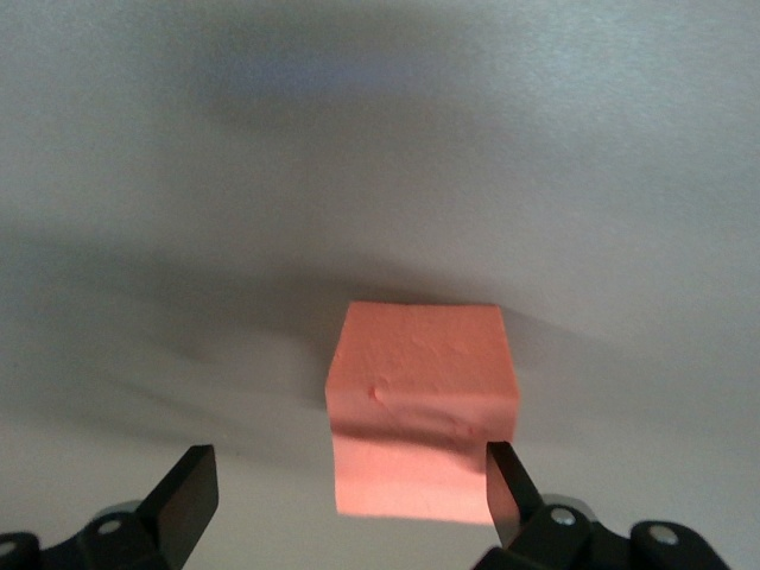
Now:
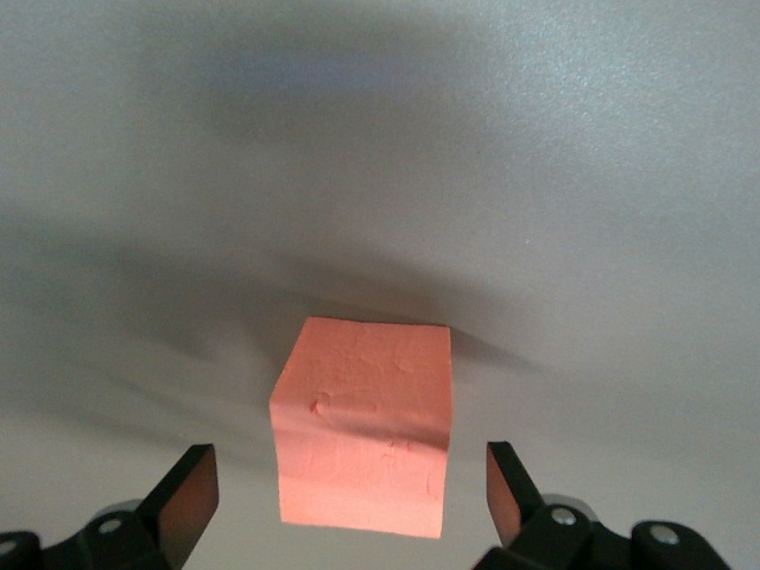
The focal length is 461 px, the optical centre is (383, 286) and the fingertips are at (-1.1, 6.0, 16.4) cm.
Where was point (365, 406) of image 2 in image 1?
[425, 389]
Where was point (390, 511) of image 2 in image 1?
[452, 497]
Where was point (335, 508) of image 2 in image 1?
[394, 496]
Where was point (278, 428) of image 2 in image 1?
[335, 416]
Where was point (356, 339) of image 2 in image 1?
[405, 321]
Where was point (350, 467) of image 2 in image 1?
[411, 453]
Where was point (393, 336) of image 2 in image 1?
[442, 317]
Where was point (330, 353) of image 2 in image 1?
[380, 337]
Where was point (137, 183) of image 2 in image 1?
[166, 183]
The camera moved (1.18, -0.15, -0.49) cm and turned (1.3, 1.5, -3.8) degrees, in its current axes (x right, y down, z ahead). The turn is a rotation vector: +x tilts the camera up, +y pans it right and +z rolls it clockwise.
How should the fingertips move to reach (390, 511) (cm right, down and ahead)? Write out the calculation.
Match in image 1: (452, 497)
Lens distortion: small
Without the rotation = (452, 497) rotated by (-1.3, -1.5, 3.8) degrees = (426, 513)
Shift in x = 426 - 390 = 36 px
Pixels from centre = 426 - 383 = 43 px
Depth = (focal length * move right - pixels from centre * move ahead) / shift = (461 * 1.18 - 43 * (-0.49)) / 36 = (543.98 - (-21.07)) / 36 = 565.05 / 36 = 15.7 cm
Right of the camera = (x - centre x) * depth / focal length = (390 - 383) * 15.7 / 461 = 0.2 cm
Down from the camera = (y - centre y) * depth / focal length = (511 - 286) * 15.7 / 461 = 7.7 cm
Offset = (right, down, depth) - fingertips = (0.2, 7.7, 15.7) - (-1.1, 6.0, 16.4) = (1.3, 1.7, -0.7) cm
Between the fingers? maybe
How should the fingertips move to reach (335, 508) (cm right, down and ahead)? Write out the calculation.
Match in image 1: (394, 496)
Lens distortion: small
Without the rotation = (394, 496) rotated by (-1.3, -1.5, 3.8) degrees = (368, 509)
Shift in x = 368 - 335 = 33 px
Pixels from centre = 368 - 383 = -15 px
Depth = (focal length * move right - pixels from centre * move ahead) / shift = (461 * 1.18 - (-15) * (-0.49)) / 33 = (543.98 - 7.35) / 33 = 536.63 / 33 = 16.3 cm
Right of the camera = (x - centre x) * depth / focal length = (335 - 383) * 16.3 / 461 = -1.7 cm
Down from the camera = (y - centre y) * depth / focal length = (508 - 286) * 16.3 / 461 = 7.8 cm
Offset = (right, down, depth) - fingertips = (-1.7, 7.8, 16.3) - (-1.1, 6.0, 16.4) = (-0.6, 1.8, -0.1) cm
Between the fingers? no
